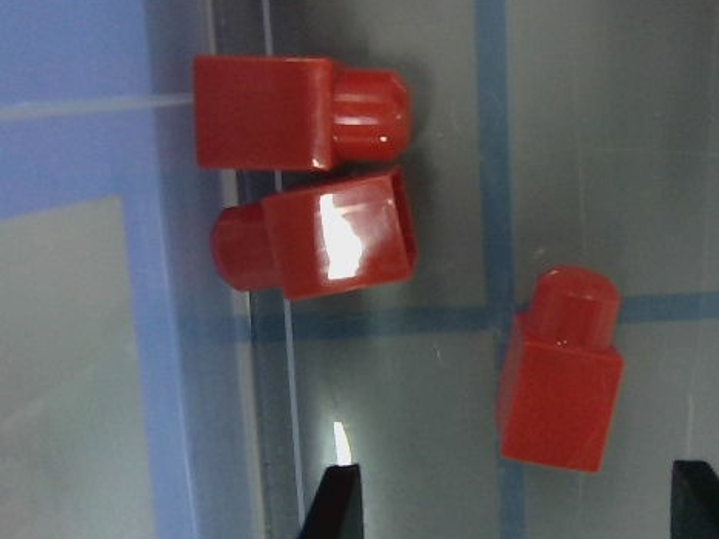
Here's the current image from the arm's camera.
Taken left-right from the claw, the red block is located 0.017m to the right.
Aiming the end effector at the red block requires, in the camera image, a move up.
Measured along the approach axis, the fingertips are short of the red block by 0.050m.
